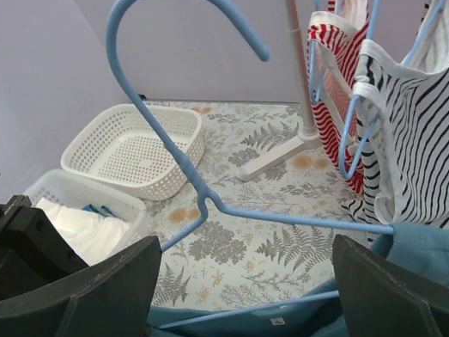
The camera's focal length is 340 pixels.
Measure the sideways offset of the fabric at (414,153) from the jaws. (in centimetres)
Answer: 17.2 cm right.
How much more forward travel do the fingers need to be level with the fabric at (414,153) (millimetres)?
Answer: Roughly 181 mm.
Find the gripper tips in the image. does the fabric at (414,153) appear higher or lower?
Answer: Higher.
